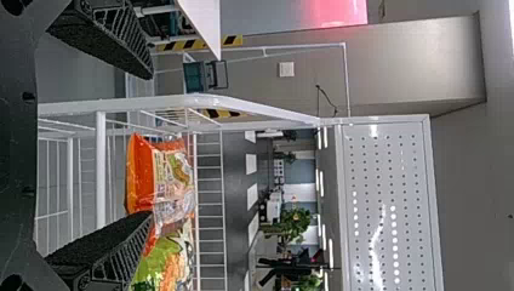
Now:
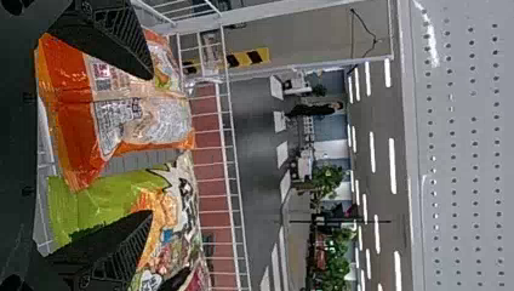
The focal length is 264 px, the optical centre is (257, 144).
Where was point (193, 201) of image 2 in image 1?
[193, 259]
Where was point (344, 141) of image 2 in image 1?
[313, 185]
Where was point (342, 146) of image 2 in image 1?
[310, 189]
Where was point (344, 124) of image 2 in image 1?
[313, 168]
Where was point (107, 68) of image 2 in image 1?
[164, 186]
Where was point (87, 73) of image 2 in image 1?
[154, 190]
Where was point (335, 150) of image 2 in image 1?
[303, 194]
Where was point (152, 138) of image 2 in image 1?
[176, 218]
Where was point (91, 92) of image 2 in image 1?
[154, 199]
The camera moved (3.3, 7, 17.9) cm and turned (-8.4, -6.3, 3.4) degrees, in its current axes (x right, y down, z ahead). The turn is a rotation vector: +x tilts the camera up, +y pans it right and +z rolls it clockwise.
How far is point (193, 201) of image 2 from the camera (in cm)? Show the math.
Match in image 1: (193, 259)
Lens distortion: small
With the camera's turn undone = (193, 259) rotated by (8.4, 6.3, -3.4) degrees = (231, 216)
Shift in x = 231 - 193 = 38 px
Pixels from centre = 231 - 257 = -26 px
Depth = (focal length * move right - pixels from centre * move ahead) / shift = (264 * 3.3 - (-26) * 17.9) / 38 = (871.2 - (-465.4)) / 38 = 1336.6 / 38 = 35.2 cm
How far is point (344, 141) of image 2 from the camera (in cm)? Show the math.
Match in image 1: (313, 185)
Lens distortion: small
With the camera's turn undone = (313, 185) rotated by (8.4, 6.3, -3.4) degrees = (345, 142)
Shift in x = 345 - 344 = 1 px, too small to triangulate
Depth by eye ~ 1100.5 cm
